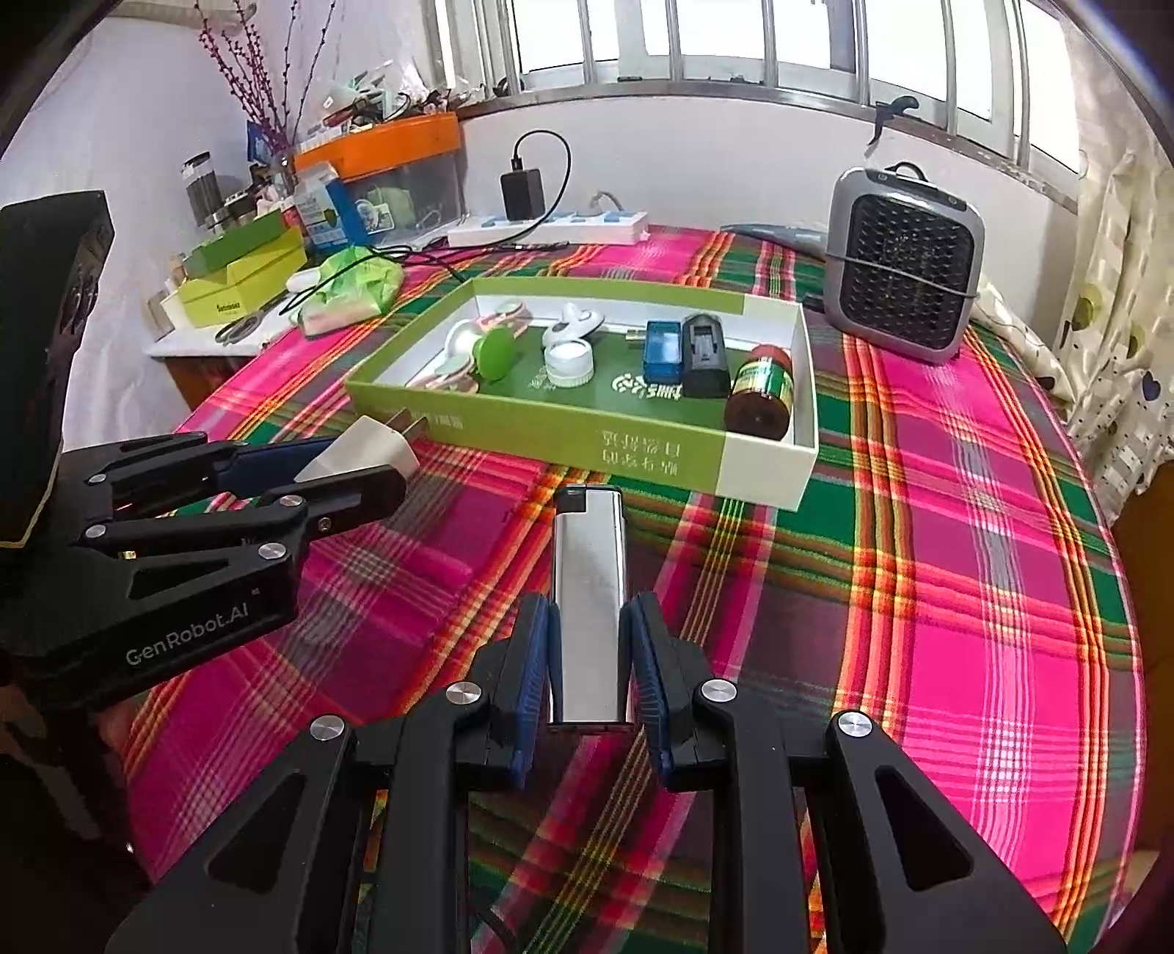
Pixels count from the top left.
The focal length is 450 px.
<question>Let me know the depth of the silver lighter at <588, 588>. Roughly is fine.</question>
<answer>Around 124mm.</answer>
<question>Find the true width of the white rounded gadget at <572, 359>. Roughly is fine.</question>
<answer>Around 27mm.</answer>
